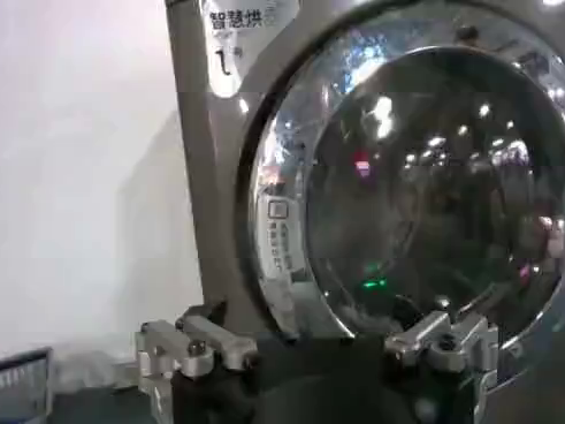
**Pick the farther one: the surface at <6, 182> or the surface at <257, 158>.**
the surface at <6, 182>

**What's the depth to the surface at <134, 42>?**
116.9 centimetres

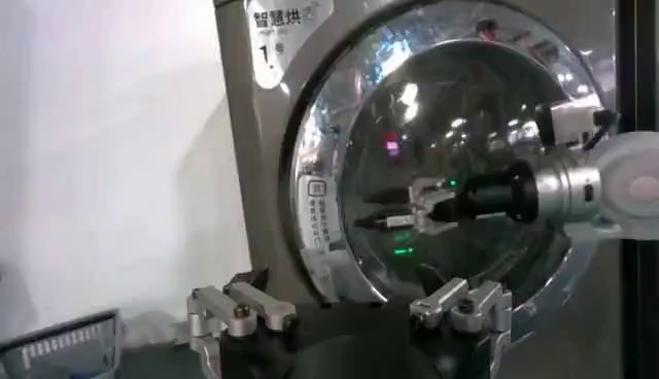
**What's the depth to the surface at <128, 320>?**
124.7 centimetres

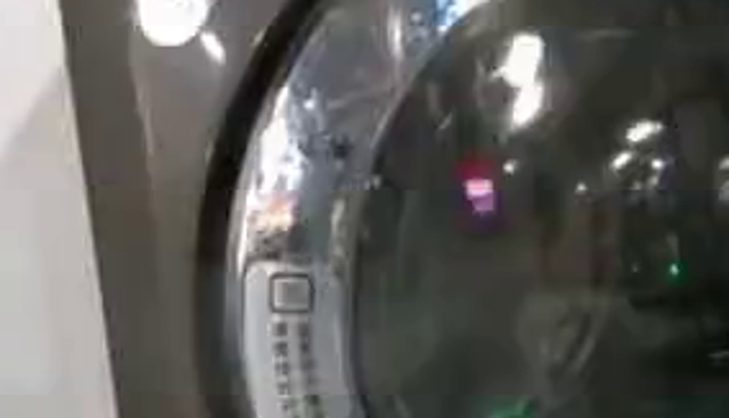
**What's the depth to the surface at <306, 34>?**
48.2 centimetres

